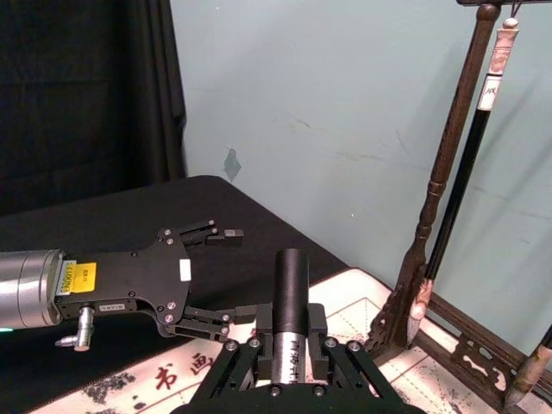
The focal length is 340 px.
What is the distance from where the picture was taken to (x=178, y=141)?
35.41 inches

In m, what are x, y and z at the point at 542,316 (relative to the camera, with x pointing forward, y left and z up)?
(0.320, -0.255, -0.105)

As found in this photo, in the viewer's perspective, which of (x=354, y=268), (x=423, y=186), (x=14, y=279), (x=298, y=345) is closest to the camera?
(x=298, y=345)

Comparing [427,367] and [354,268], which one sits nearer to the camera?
[427,367]

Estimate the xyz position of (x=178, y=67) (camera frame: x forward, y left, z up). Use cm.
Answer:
(81.9, 23.2, 33.8)

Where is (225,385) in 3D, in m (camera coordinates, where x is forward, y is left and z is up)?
(0.126, 0.018, -0.066)

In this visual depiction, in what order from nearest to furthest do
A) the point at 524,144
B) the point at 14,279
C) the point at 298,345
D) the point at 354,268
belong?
1. the point at 298,345
2. the point at 14,279
3. the point at 524,144
4. the point at 354,268

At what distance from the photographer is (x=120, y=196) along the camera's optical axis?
675 mm

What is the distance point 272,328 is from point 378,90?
34.0 centimetres

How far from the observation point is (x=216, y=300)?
1.416ft

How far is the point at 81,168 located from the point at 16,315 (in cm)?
73.9

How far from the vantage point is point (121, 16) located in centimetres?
79.2

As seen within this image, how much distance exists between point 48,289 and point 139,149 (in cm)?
73.6

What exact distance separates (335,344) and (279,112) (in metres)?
0.47

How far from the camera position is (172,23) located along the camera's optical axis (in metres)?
0.79

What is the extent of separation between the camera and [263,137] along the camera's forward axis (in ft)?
2.02

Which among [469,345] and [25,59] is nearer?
[469,345]

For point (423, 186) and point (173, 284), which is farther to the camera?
point (423, 186)

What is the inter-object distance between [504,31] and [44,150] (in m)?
0.92

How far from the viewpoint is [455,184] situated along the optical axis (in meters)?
0.23

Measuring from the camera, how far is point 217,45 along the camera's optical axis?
26.12 inches

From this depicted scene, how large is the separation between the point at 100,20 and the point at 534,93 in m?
0.86

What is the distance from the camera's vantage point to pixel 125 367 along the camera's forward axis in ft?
1.11
